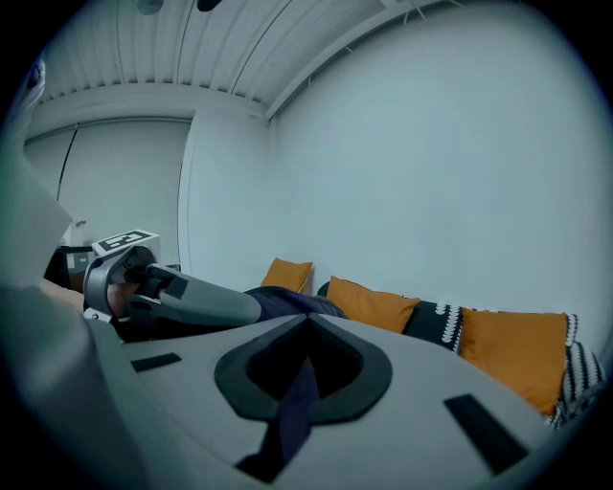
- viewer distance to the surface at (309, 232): 124.3 cm.
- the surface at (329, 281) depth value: 110.3 cm.
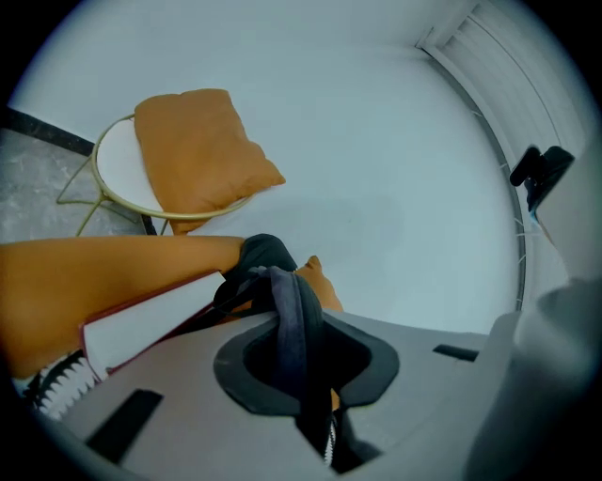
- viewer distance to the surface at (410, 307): 55.4 cm.
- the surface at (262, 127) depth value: 51.0 cm.
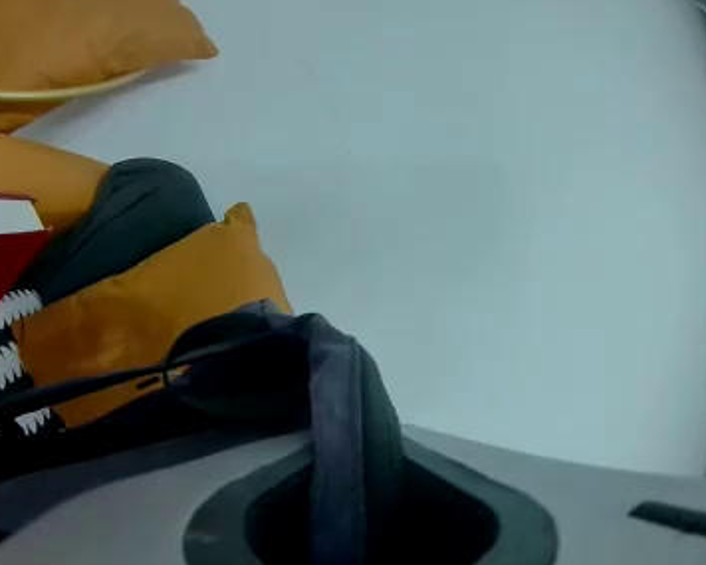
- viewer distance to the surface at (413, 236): 57.2 cm.
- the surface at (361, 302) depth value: 57.9 cm.
